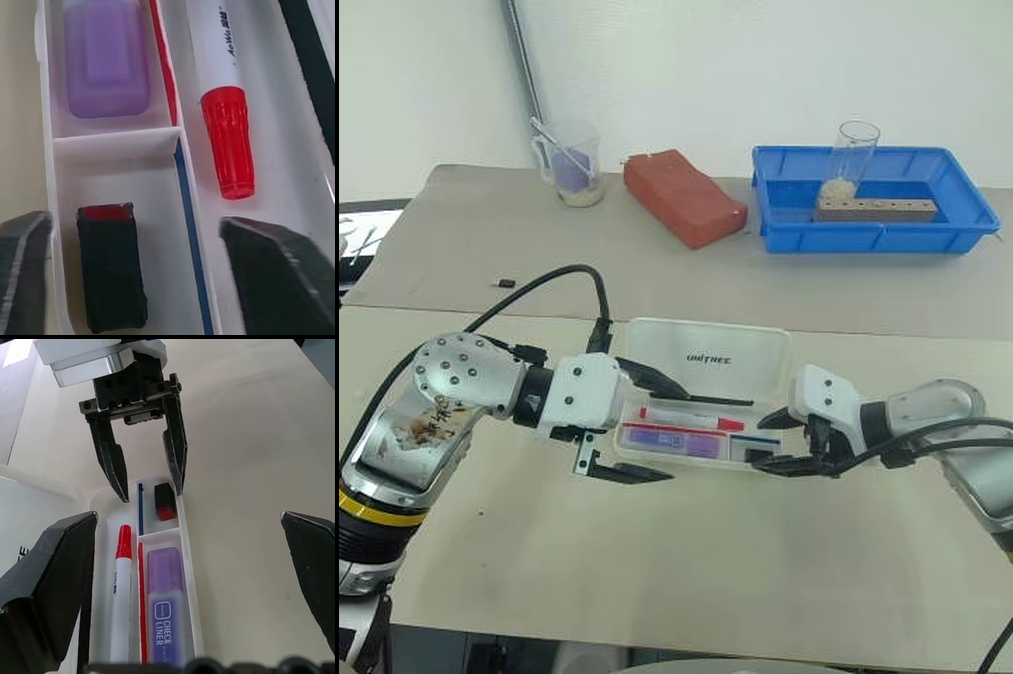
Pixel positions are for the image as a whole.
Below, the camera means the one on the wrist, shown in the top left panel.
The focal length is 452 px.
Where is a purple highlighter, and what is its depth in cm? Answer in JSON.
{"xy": [105, 18], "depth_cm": 13.9}
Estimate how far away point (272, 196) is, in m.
0.130
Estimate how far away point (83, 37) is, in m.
0.137
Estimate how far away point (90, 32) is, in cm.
13.7
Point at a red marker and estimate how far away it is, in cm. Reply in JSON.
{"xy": [209, 31], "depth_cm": 14.1}
